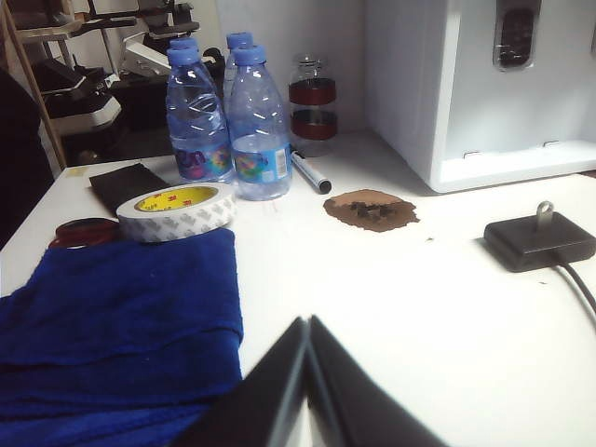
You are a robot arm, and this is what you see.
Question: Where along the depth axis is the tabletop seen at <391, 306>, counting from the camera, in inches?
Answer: 13.1 inches

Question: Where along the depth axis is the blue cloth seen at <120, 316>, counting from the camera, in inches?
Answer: 12.7 inches

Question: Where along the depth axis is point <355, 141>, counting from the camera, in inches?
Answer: 25.1 inches

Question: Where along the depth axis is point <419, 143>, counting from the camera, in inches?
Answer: 18.9 inches

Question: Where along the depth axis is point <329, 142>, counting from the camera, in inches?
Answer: 23.7 inches

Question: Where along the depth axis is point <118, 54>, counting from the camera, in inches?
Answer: 137.9 inches

